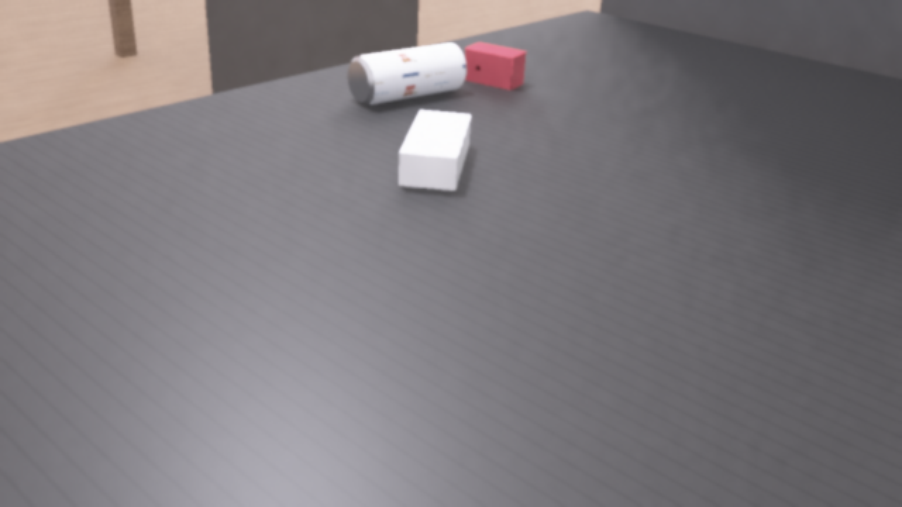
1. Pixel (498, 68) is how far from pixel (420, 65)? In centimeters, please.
11.5 cm
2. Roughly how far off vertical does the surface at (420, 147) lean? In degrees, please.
89 deg
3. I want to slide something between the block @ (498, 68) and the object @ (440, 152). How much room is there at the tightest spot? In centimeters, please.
20.1 cm
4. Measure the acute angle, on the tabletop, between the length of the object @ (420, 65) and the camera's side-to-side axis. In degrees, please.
37 deg
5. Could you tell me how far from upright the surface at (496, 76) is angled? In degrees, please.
0 deg
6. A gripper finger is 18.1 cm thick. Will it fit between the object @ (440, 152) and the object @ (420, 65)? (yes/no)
no
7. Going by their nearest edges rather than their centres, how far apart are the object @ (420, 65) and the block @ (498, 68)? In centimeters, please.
3.0 cm
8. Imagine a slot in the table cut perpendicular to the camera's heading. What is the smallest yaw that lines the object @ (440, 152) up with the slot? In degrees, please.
83 deg
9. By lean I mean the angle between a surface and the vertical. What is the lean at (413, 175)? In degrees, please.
0 deg
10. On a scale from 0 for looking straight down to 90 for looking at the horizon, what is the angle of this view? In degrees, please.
62 deg
